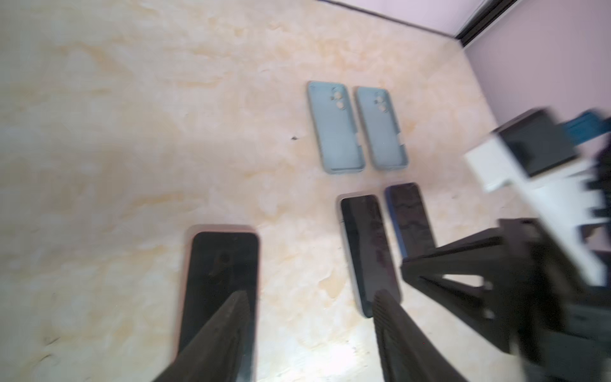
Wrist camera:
Point 364,127 appears at a camera distance of 0.37m.
Looking through the camera, point 118,249 is about 0.20m away.
In camera coordinates, point 513,325 has a depth of 0.14m.
Of point 412,138 and point 432,92, the one with the larger depth is point 432,92.
In camera coordinates, point 72,89 has a depth of 0.23m.
